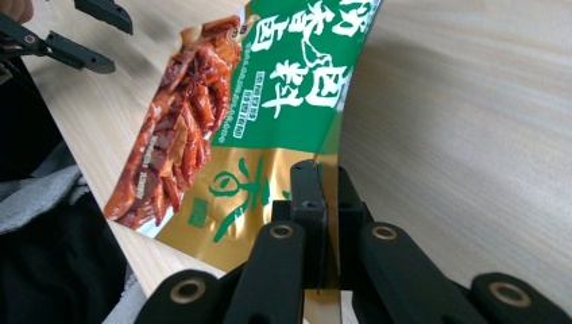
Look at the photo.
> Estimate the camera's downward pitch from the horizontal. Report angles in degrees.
58 degrees
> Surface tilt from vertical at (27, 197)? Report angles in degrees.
68 degrees
